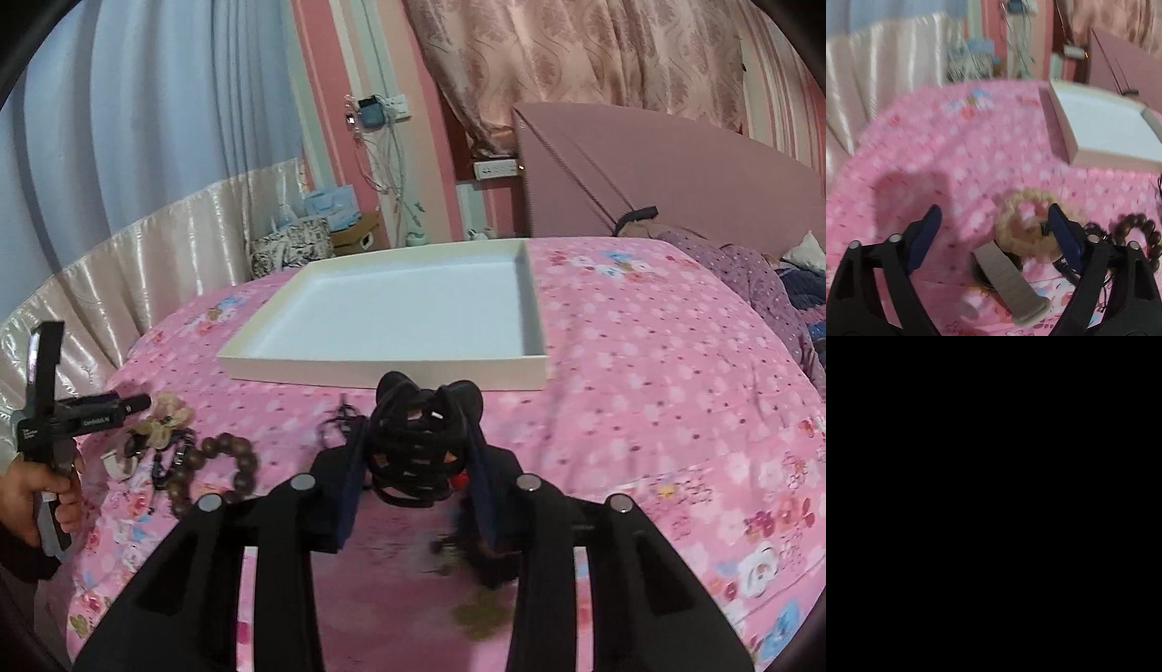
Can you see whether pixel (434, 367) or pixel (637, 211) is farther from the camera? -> pixel (637, 211)
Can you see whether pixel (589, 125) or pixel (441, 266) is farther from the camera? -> pixel (589, 125)
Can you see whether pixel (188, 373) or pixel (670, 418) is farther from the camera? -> pixel (188, 373)
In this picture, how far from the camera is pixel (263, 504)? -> 0.063 meters
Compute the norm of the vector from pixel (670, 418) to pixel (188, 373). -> 0.501 meters
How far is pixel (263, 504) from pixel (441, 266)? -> 0.368 meters
